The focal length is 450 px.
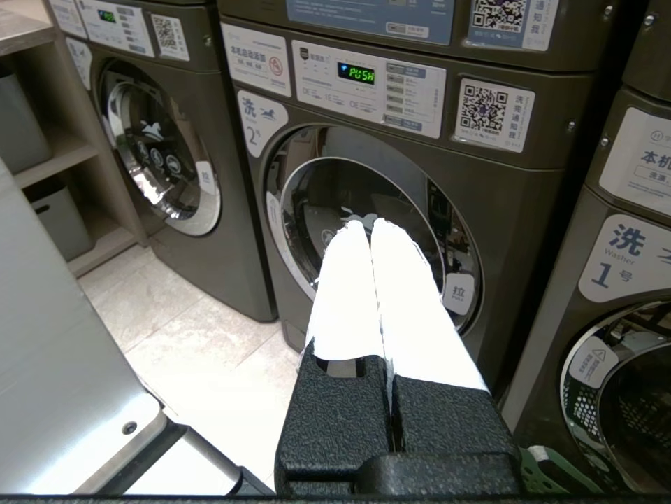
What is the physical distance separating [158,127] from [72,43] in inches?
14.06

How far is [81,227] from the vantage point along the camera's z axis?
70.02 inches

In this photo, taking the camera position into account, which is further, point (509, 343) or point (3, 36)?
point (3, 36)

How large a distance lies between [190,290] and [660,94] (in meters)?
1.558

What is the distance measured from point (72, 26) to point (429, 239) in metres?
1.143

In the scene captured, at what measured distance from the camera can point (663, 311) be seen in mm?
593

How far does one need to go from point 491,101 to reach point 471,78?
0.136 feet

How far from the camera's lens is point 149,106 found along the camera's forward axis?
1.229m

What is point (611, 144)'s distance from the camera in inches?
21.42

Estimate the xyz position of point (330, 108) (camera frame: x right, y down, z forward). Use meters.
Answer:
(-0.009, -0.249, 0.785)

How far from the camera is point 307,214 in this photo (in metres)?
1.029

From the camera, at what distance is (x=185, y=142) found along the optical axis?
3.912 feet

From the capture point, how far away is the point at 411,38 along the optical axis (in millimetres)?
621

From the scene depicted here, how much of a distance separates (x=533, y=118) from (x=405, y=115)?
19.0 centimetres

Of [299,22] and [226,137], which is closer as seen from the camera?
[299,22]

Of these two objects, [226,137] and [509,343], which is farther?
[226,137]

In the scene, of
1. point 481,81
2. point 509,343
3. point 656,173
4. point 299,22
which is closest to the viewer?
point 656,173

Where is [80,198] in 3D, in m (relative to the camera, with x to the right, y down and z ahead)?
(-1.157, -0.242, 2.023)

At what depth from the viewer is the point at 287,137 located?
0.906m

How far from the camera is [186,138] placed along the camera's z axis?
1180 mm

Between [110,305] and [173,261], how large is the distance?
11.02 inches

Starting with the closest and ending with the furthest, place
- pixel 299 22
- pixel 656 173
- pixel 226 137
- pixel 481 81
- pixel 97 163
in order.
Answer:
pixel 656 173 → pixel 481 81 → pixel 299 22 → pixel 226 137 → pixel 97 163

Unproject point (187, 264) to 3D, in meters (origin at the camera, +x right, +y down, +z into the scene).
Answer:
(-0.544, 0.047, 1.653)
